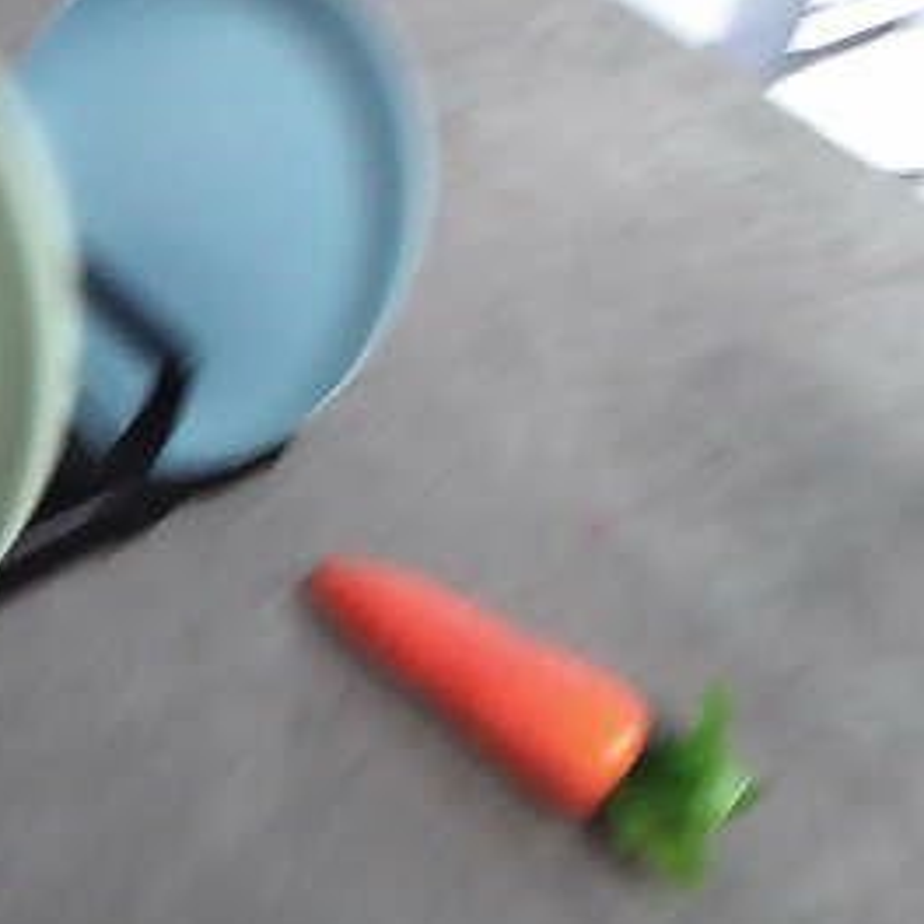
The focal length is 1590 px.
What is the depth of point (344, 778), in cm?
53.5
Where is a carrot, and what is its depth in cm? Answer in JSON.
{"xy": [558, 722], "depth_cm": 53.6}
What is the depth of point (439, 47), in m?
0.955
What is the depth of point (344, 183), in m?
0.577
